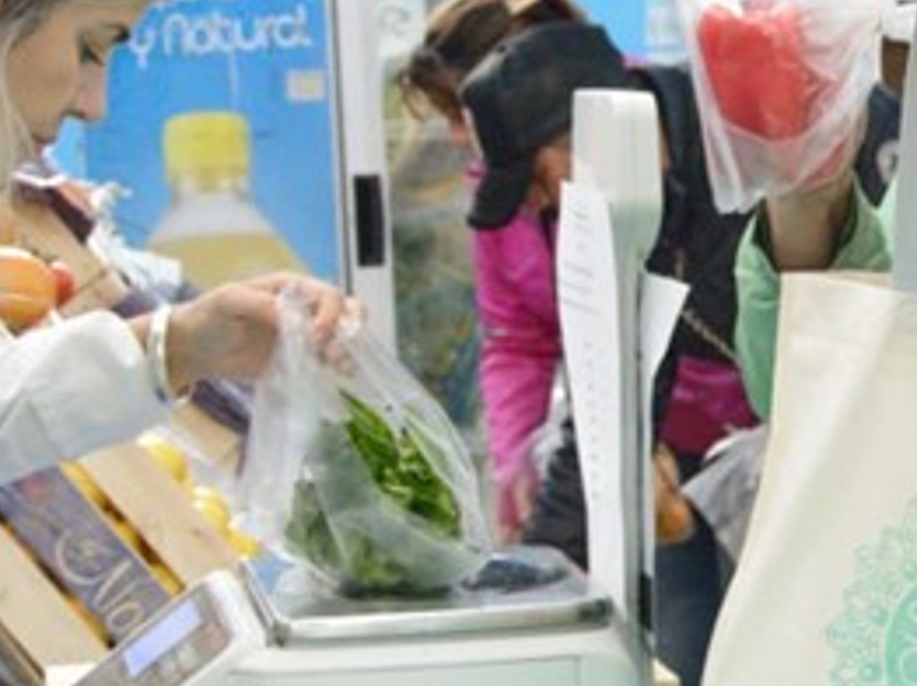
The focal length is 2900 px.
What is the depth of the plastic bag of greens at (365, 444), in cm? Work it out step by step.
Opposite edges: (363, 319), (363, 599)
True size ~ 23.1 cm
Apparent size = 599 - 319 = 280 px
Depth = focal length * true size / apparent size = 2900 * 23.1 / 280 = 239.2 cm
